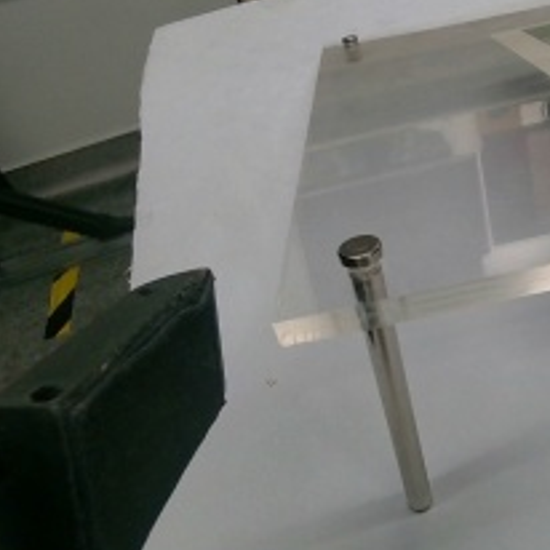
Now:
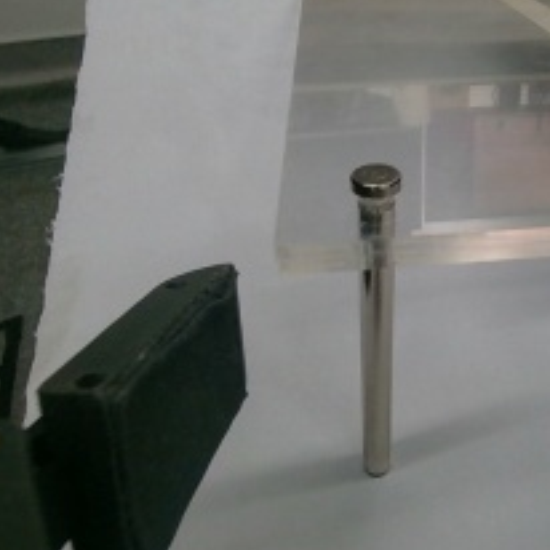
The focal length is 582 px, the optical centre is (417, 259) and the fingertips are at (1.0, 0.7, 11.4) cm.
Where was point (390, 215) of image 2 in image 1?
[379, 279]
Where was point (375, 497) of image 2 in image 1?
[418, 533]
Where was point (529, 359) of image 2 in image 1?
out of view
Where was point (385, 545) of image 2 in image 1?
out of view
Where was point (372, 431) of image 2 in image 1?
[407, 470]
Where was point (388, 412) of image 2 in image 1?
[419, 451]
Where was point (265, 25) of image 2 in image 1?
[292, 101]
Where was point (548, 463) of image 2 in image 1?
out of view
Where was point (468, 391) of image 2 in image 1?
[503, 421]
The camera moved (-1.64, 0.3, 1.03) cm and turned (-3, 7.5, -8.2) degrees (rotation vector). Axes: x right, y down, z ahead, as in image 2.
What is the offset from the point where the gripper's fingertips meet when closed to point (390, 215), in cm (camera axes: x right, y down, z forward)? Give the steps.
Match in image 1: (379, 279)
Lens distortion: small
Without the rotation = (379, 279) rotated by (3, -7.5, 8.2) degrees = (301, 237)
Parallax in x = 301 - 390 = -89 px
Pixels from centre = 301 - 417 = -116 px
Depth = (focal length × move right - pixels from centre × move ahead) / parallax = (582 × (-1.64) - (-116) × 1.03) / (-89) = (-954.48 - (-119.48)) / (-89) = -835 / (-89) = 9.4 cm
Right of the camera = (x - centre x) × depth / focal length = (390 - 417) × 9.4 / 582 = -0.4 cm
Down from the camera = (y - centre y) × depth / focal length = (215 - 259) × 9.4 / 582 = -0.7 cm
From the fingertips = (right, down, depth) - fingertips = (-0.4, -0.7, 9.4) - (1.0, 0.7, 11.4) = (-1.4, -1.4, -2.0) cm
Between the fingers? no
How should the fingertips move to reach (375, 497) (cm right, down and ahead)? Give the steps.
Match in image 1: (418, 533)
Lens distortion: small
Without the rotation = (418, 533) rotated by (3, -7.5, 8.2) degrees = (306, 492)
Parallax in x = 306 - 375 = -69 px
Pixels from centre = 306 - 417 = -111 px
Depth = (focal length × move right - pixels from centre × move ahead) / parallax = (582 × (-1.64) - (-111) × 1.03) / (-69) = (-954.48 - (-114.33)) / (-69) = -840.15 / (-69) = 12.2 cm
Right of the camera = (x - centre x) × depth / focal length = (375 - 417) × 12.2 / 582 = -0.9 cm
Down from the camera = (y - centre y) × depth / focal length = (497 - 259) × 12.2 / 582 = 5.0 cm
From the fingertips = (right, down, depth) - fingertips = (-0.9, 5.0, 12.2) - (1.0, 0.7, 11.4) = (-1.9, 4.3, 0.8) cm
Between the fingers? no
